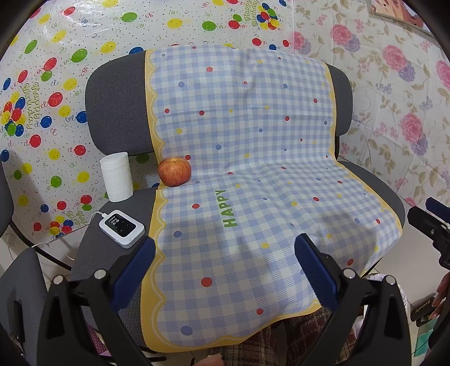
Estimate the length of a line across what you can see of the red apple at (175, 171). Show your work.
Physical size ≈ 8.0 cm
Opposite edges: (158, 174), (191, 169)
Size in pixels = √((191 - 158)² + (174 - 169)²) = 33 px
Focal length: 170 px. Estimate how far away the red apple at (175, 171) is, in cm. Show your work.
Distance from the camera = focal length · physical size / size in pixels = 170 · 8.0 / 33 = 41.2 cm
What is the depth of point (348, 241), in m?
0.25
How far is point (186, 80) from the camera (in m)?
0.35
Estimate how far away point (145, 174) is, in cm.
58.0
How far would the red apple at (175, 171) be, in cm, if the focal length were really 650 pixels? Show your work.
Distance from the camera = focal length · physical size / size in pixels = 650 · 8.0 / 33 = 157.6 cm
